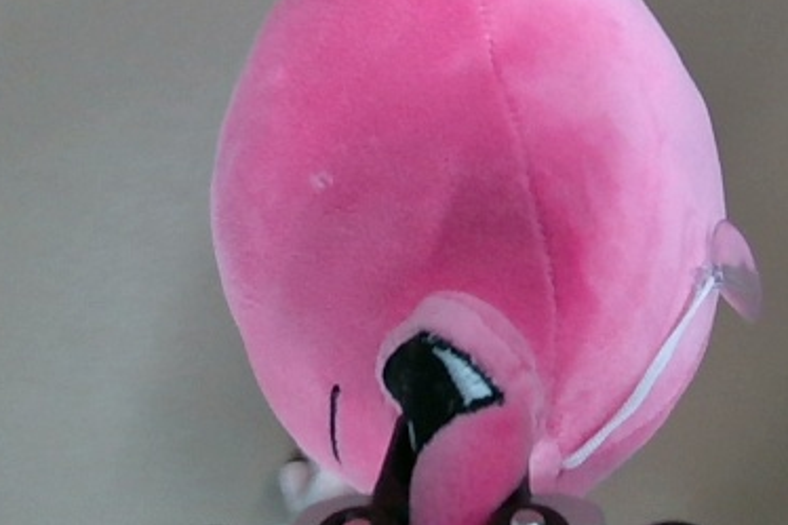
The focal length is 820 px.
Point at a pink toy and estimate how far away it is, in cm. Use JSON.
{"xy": [475, 232], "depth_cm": 15.1}
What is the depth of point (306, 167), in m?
0.159
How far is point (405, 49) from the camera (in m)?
0.159
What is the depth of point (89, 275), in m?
0.565
